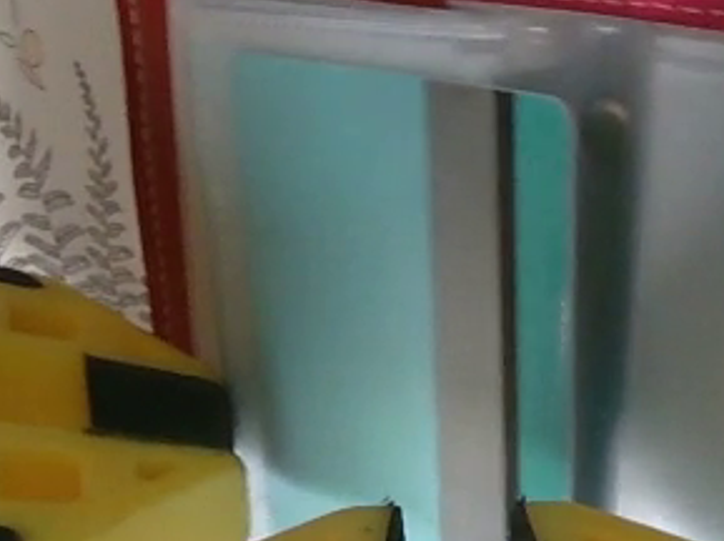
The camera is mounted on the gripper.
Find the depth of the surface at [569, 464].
I'd estimate 10.7 centimetres.
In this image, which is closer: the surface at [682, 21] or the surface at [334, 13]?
The surface at [682, 21], by the look of it.
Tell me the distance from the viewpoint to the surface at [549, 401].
Roughly 10.6 centimetres from the viewpoint.
